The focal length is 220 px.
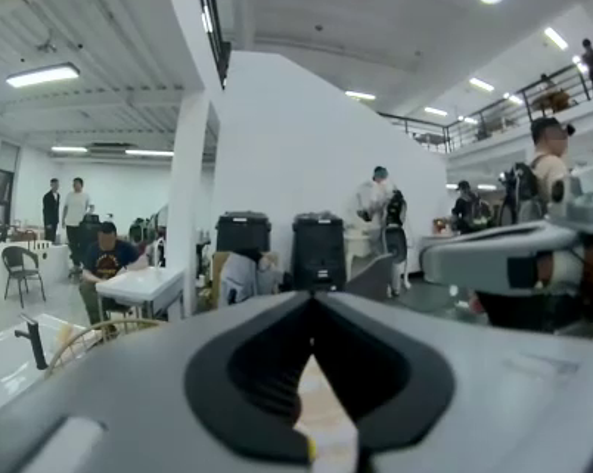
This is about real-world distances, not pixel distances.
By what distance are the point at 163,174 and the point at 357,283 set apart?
4721 millimetres

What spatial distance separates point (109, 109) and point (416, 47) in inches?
283.70

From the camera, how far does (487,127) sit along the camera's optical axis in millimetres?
4064

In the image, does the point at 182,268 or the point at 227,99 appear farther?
the point at 227,99

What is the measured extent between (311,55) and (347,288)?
6.56 meters

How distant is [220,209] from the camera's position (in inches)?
112.80

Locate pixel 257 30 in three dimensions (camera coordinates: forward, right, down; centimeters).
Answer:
(409.6, -110.1, -524.2)

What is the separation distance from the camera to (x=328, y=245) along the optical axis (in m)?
2.40

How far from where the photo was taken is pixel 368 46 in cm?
434.0

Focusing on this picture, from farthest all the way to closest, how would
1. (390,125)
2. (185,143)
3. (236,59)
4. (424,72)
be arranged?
1. (424,72)
2. (390,125)
3. (236,59)
4. (185,143)

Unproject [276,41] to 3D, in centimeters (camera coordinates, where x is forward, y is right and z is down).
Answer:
(451.1, -60.8, -521.6)

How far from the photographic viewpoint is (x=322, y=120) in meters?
3.00

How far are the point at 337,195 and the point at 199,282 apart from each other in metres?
2.33

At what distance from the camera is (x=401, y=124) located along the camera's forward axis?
200.42 inches

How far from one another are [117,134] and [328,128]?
4124mm

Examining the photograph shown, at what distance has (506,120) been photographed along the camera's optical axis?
11.388ft

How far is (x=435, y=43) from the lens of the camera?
374.7 cm

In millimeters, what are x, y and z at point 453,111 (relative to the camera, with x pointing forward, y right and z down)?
(6447, 6146, -4535)

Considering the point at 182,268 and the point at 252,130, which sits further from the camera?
the point at 252,130

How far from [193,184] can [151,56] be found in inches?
55.54

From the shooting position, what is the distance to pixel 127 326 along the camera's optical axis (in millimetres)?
1783

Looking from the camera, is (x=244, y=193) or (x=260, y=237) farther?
(x=244, y=193)

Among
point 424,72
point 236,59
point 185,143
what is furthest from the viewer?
point 424,72
